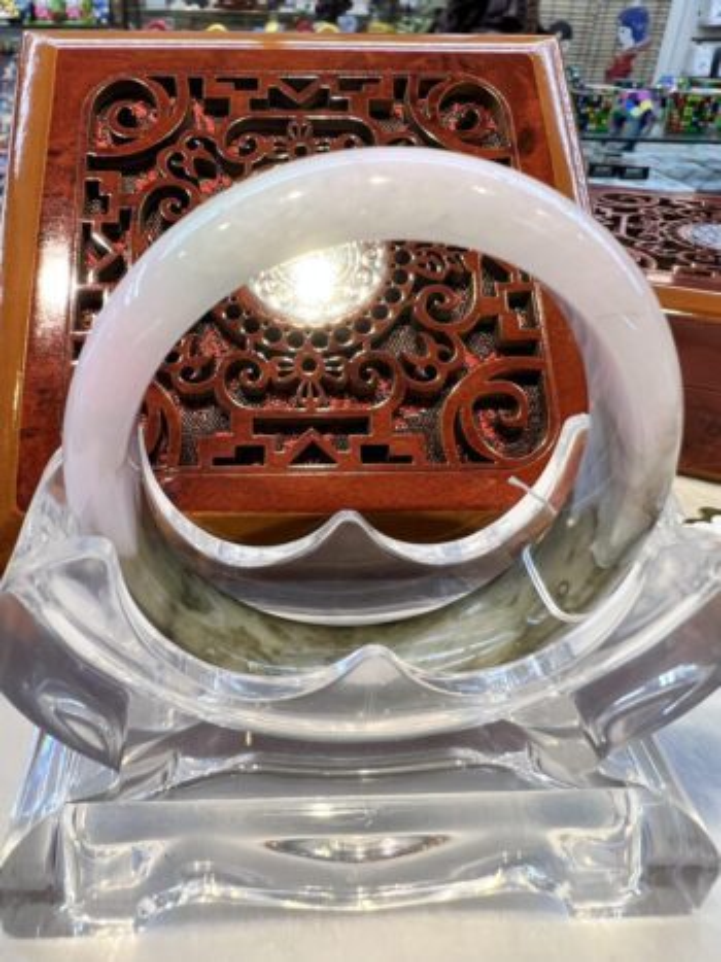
real distance the white jade bangle seen at (386,217) to the ornate openwork carving seen at (357,365) (metres):
0.074
closer: the white jade bangle seen at (386,217) or the ornate openwork carving seen at (357,365):
white jade bangle
the ornate openwork carving seen at (357,365) grasp width (metres):
0.086
the white jade bangle seen at (386,217) width, estimated (metres):
0.067
